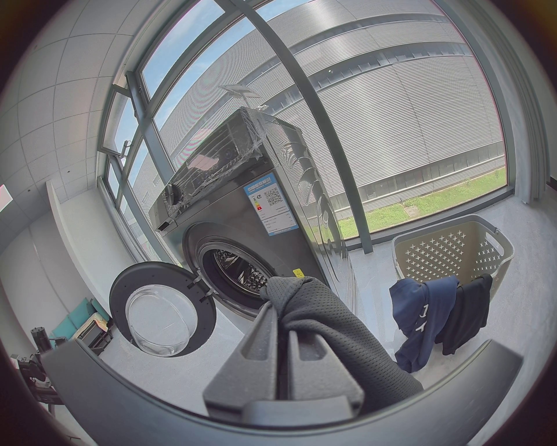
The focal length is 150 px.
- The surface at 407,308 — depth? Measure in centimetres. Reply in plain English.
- 24.8 centimeters, roughly.
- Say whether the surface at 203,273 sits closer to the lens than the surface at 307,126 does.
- yep
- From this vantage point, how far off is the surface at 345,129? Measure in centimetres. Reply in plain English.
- 77.1 centimeters from the camera.
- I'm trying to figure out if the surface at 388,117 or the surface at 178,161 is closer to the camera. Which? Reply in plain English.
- The surface at 388,117, by the look of it.
